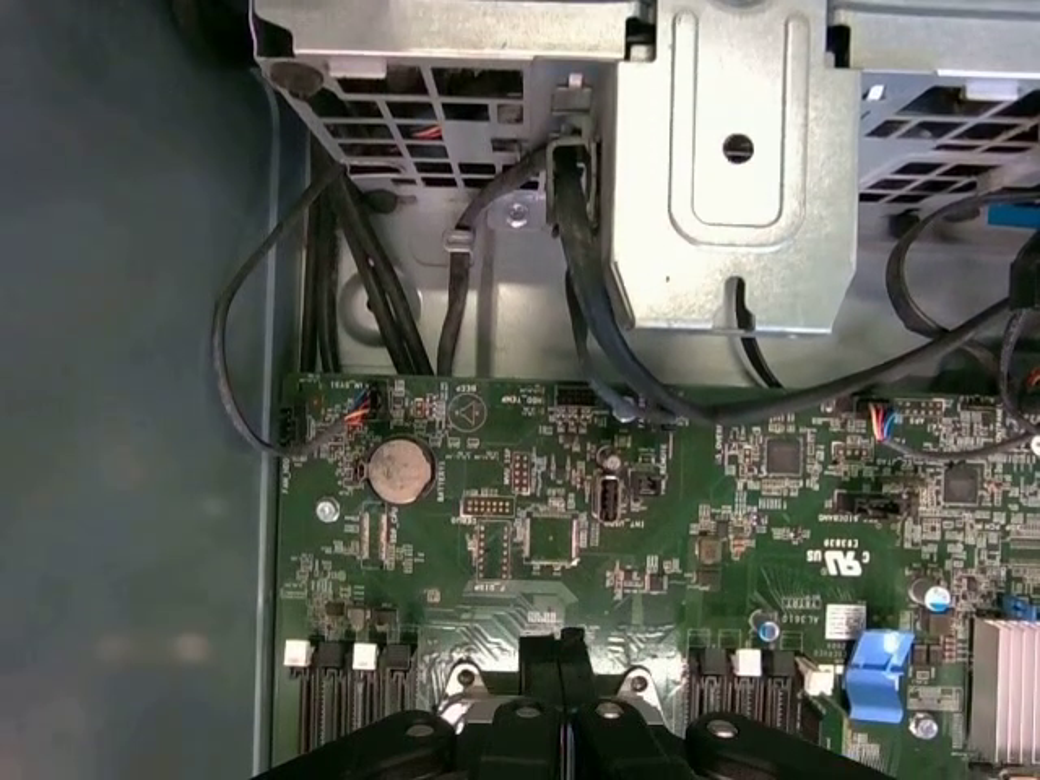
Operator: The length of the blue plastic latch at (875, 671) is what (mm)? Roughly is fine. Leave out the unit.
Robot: 30
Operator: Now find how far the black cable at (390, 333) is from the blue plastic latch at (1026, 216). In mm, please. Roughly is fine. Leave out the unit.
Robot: 202
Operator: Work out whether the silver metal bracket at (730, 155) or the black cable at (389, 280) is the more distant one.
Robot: black cable
